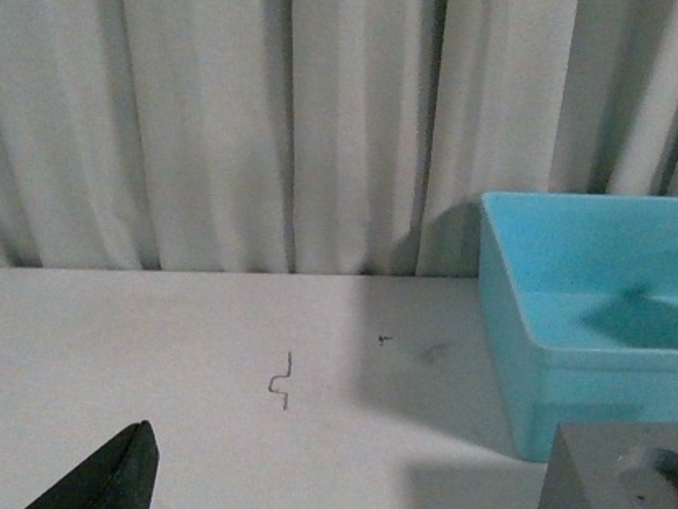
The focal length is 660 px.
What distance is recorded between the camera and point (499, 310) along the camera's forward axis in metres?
0.50

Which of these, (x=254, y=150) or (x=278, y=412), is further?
(x=254, y=150)

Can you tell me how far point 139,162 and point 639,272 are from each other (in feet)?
1.58

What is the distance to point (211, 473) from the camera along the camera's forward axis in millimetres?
434

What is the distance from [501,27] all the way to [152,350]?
0.38 meters

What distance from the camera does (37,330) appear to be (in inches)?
22.58

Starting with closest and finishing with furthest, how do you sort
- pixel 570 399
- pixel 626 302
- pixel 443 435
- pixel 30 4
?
pixel 570 399
pixel 443 435
pixel 30 4
pixel 626 302

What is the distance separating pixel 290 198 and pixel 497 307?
0.23 meters

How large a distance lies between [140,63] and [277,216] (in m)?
0.18

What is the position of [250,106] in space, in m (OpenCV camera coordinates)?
(-0.076, -0.127, 0.576)

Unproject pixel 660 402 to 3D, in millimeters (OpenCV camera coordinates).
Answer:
(200, 92, 399)

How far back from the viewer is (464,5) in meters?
0.52

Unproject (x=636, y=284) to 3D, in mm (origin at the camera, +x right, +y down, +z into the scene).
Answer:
(286, 29, 625)

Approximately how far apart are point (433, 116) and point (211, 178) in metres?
0.21

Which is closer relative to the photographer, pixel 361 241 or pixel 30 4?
pixel 30 4

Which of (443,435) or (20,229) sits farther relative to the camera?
(20,229)

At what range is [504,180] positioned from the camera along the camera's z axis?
23.42 inches

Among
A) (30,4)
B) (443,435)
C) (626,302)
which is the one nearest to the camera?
(443,435)

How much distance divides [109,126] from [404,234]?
0.938ft

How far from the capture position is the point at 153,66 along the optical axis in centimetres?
55.5

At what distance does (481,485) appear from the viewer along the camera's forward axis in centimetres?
42.3

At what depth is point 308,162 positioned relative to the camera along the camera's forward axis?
1.942ft

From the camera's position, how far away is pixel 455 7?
20.50 inches
